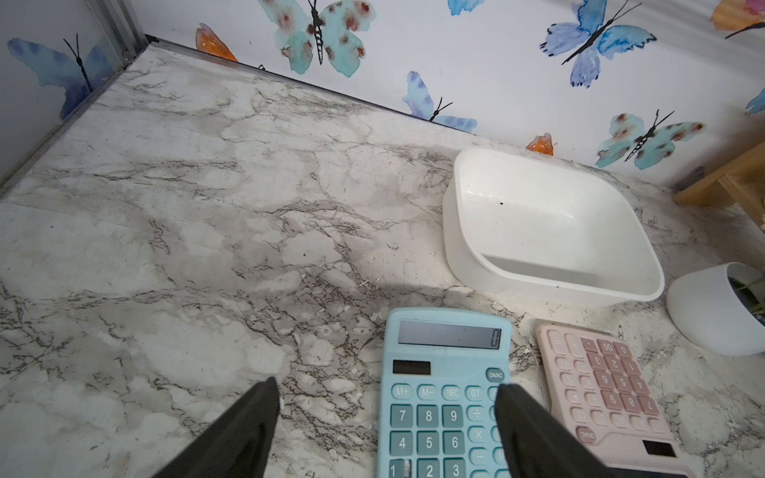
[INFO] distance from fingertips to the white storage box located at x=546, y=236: 0.351 metres
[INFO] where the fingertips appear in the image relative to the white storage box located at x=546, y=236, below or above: below
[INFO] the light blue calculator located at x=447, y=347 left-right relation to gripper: right
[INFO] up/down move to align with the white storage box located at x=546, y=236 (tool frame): down by 0.069 metres
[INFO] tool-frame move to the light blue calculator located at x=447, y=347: right by 0.054 metres, down by 0.096 metres, forward by 0.110 metres
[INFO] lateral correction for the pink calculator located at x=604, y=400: right
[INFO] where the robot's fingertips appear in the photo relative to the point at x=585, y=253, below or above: below
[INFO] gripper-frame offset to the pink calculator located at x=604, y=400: right by 0.209 metres, down by 0.154 metres, forward by 0.103 metres
